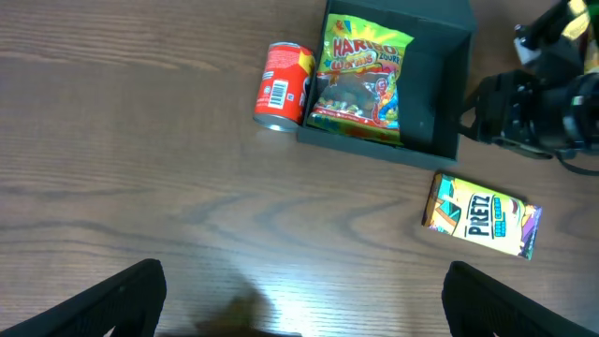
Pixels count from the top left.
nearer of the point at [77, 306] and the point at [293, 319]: point at [77, 306]
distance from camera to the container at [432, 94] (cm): 46.6
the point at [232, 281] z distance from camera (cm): 42.0
